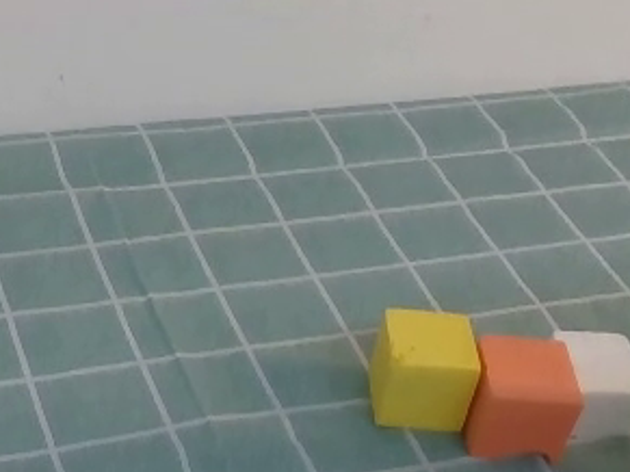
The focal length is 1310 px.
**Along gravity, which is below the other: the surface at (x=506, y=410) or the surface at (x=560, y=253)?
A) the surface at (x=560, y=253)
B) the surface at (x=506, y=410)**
A

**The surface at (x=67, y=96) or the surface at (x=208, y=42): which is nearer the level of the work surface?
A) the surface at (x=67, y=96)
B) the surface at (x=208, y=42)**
A

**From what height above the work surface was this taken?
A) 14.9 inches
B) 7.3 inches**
A

